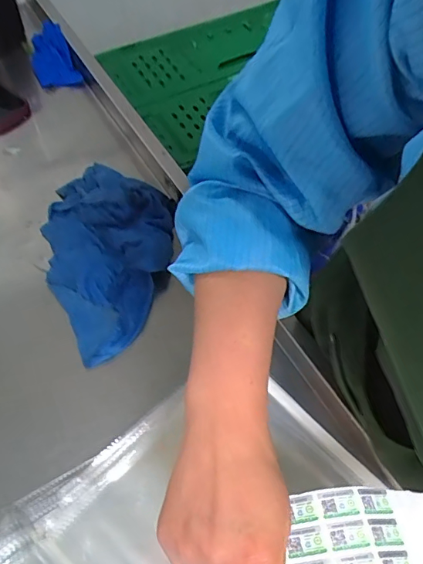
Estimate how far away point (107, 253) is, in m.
0.571
